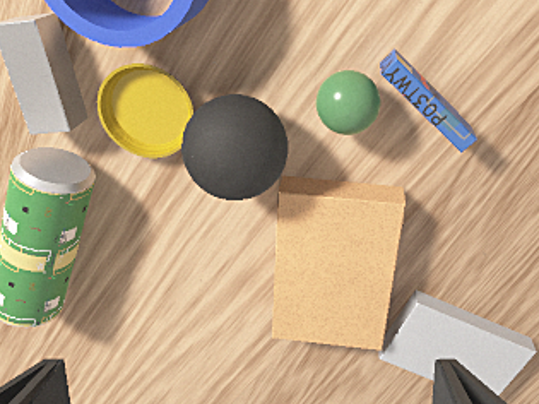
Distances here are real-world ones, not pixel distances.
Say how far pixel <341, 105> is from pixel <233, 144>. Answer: 0.067 m.
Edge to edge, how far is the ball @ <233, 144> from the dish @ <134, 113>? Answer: 0.007 m.
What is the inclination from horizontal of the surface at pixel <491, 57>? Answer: 0°.
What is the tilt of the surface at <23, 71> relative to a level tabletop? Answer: 0°.
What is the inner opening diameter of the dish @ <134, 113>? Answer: 0.062 m.
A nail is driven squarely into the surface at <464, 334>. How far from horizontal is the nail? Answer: 89°.
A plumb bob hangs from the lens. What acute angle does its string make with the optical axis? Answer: 30°.
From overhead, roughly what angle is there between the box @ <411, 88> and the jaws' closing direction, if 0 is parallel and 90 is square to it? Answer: 43°.
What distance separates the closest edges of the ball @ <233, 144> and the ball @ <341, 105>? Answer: 0.023 m.
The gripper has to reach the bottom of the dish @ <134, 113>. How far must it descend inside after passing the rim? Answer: 0.009 m.
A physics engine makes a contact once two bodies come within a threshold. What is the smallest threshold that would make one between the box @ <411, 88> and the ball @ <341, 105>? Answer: 0.008 m.
